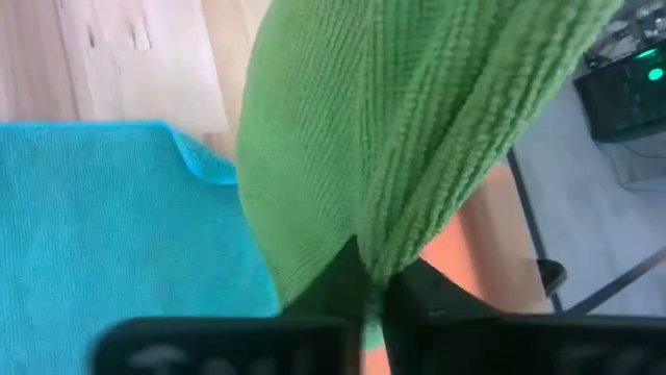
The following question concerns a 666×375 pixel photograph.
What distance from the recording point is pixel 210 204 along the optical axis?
0.25 m

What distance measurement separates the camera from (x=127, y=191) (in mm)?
226

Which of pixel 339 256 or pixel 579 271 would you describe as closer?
pixel 339 256

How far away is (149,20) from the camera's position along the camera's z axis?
0.838 ft

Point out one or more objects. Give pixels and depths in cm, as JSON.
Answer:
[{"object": "green towel", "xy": [387, 248], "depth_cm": 8.0}]

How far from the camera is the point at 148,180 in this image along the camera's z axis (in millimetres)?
233

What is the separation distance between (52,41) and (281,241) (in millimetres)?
227

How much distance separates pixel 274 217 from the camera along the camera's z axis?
0.443ft

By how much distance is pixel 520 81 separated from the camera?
0.202 ft

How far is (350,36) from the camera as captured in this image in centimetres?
9.2

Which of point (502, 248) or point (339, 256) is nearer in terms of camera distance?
point (339, 256)

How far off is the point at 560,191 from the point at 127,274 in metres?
2.23

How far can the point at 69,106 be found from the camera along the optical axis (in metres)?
0.22

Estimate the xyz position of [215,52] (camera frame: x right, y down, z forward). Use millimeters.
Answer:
(-98, -112, 274)

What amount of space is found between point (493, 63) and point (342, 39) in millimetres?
45

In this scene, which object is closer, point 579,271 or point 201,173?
point 201,173

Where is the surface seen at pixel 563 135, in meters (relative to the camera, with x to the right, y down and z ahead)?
(1.399, -0.328, 2.047)

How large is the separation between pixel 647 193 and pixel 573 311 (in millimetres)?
1312
